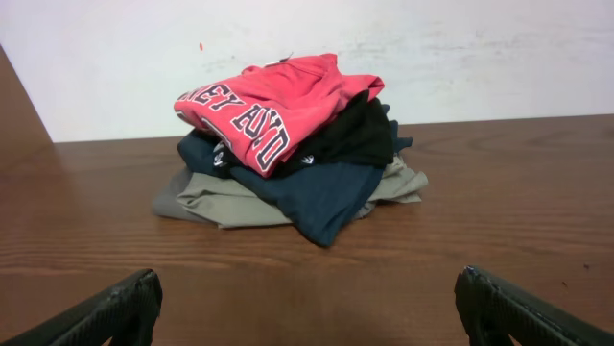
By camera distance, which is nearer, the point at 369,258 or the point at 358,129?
the point at 369,258

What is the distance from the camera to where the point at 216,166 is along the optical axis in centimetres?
36.3

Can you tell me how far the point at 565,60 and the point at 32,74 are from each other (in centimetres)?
96.9

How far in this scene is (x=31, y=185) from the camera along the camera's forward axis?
0.494 m

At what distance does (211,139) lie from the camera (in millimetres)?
408

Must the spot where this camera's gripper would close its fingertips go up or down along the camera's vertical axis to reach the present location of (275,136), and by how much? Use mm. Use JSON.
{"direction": "up", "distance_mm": 71}

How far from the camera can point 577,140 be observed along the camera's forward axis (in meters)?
0.515

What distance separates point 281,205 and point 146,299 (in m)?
0.243

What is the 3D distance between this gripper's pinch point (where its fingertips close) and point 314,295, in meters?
0.209

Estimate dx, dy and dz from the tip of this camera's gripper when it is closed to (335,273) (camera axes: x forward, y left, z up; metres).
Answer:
(0.214, -0.027, -0.065)

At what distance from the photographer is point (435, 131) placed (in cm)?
58.0

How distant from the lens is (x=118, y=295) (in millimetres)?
74

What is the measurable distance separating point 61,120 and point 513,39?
2.830 ft

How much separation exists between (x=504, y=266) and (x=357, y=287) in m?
0.147

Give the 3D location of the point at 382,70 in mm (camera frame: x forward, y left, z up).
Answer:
(563, -132, 186)

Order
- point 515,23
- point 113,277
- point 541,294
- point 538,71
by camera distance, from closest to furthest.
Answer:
point 541,294
point 113,277
point 515,23
point 538,71

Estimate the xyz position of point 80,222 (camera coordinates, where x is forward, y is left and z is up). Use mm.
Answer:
(404, 301, -64)

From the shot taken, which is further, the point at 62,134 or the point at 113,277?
the point at 62,134

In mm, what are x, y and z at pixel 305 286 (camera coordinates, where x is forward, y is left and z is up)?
(297, 4, -108)

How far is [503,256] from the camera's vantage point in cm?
31.5

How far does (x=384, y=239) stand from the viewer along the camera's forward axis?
1.132 ft

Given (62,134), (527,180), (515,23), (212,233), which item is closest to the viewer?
(212,233)

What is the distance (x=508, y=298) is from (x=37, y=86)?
2.565ft

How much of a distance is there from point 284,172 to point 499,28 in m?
0.463

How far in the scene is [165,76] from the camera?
0.573 m

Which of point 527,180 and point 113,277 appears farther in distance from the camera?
point 527,180

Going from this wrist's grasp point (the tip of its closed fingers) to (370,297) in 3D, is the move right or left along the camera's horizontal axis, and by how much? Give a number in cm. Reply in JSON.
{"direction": "right", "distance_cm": 5.7}
